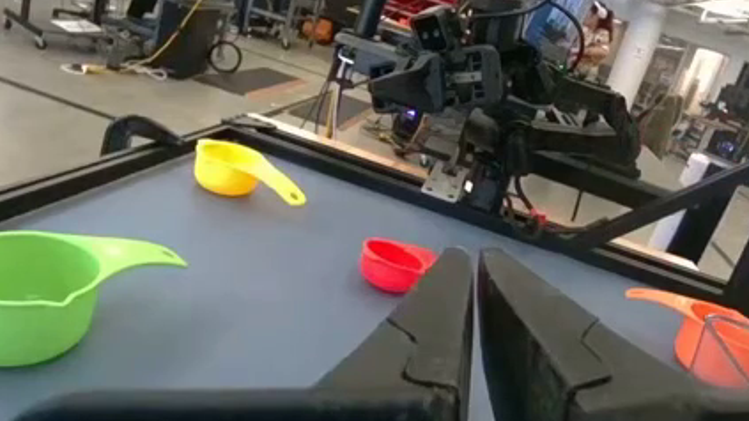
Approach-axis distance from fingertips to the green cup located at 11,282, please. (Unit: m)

0.204 metres

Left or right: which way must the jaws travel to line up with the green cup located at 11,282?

Left

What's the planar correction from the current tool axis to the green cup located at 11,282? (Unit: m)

Left 0.261 metres; down 0.125 metres

